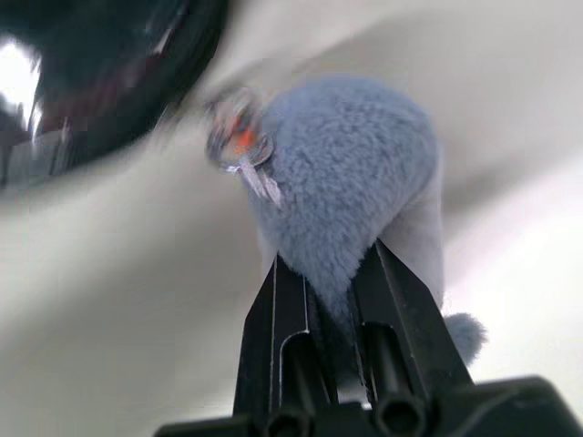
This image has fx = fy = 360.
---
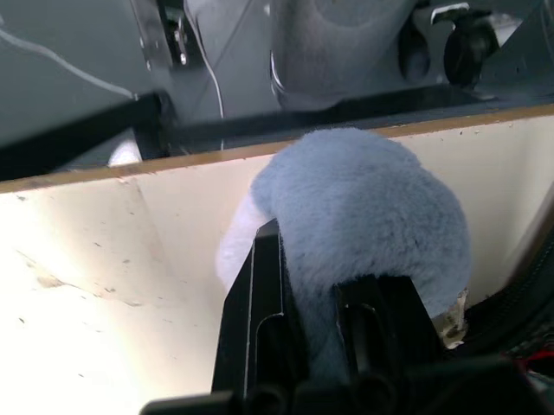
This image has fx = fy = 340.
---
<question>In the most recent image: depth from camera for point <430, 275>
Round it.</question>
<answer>7 cm</answer>
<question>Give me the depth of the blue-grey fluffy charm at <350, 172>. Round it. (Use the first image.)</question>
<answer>7 cm</answer>
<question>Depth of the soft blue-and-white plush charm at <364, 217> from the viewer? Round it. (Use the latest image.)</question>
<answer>7 cm</answer>
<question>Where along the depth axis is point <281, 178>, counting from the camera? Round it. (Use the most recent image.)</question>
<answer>8 cm</answer>
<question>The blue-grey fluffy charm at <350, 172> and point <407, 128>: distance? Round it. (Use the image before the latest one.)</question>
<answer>2 cm</answer>
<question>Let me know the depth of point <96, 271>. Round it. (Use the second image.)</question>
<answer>14 cm</answer>
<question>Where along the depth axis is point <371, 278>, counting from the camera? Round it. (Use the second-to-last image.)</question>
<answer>7 cm</answer>
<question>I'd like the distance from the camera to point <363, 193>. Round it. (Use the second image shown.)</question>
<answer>7 cm</answer>
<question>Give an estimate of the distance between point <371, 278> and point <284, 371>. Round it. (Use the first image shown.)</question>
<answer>2 cm</answer>
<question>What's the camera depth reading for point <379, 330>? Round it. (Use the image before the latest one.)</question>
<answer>6 cm</answer>
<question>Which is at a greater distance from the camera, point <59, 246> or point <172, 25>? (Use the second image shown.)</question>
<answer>point <172, 25></answer>
